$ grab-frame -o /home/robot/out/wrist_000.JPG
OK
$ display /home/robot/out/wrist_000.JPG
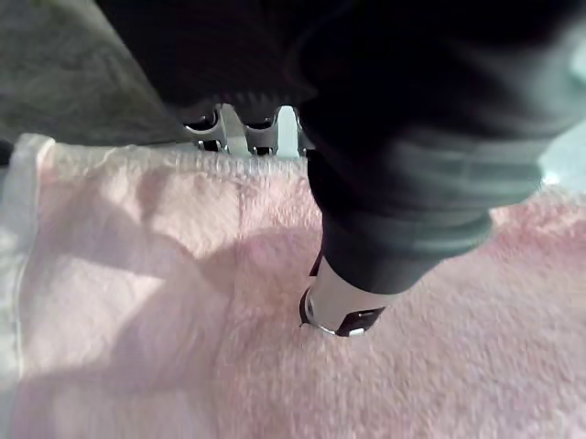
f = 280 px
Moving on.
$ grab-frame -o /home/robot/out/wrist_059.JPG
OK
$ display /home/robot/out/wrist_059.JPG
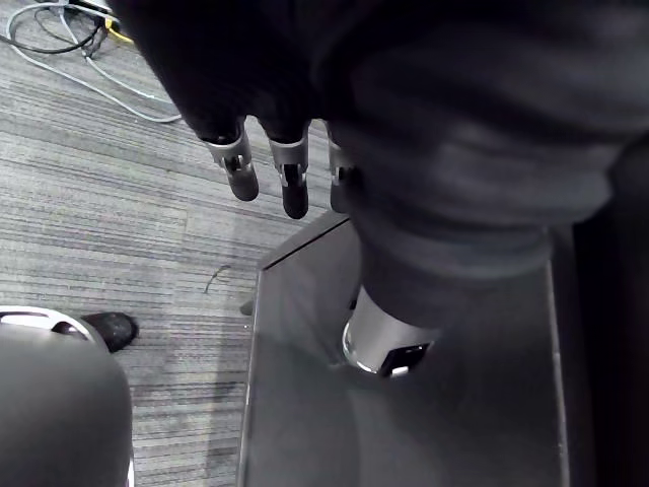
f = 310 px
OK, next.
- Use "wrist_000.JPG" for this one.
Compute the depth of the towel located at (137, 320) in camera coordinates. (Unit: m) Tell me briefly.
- I'd say 0.133 metres.
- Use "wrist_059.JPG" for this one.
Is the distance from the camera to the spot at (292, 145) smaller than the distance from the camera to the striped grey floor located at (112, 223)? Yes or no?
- Yes
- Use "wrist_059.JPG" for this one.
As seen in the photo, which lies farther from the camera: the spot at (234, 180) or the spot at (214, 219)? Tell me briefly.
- My answer is the spot at (214, 219).
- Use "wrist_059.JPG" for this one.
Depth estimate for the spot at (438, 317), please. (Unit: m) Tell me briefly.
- It's 0.081 metres away.
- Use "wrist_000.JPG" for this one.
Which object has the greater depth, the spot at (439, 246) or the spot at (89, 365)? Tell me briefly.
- Looks like the spot at (89, 365).
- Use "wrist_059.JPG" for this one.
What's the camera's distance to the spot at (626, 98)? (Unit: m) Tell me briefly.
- 0.043 metres, roughly.
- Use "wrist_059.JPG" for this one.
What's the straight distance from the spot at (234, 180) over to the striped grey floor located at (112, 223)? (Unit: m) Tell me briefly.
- About 0.522 metres.
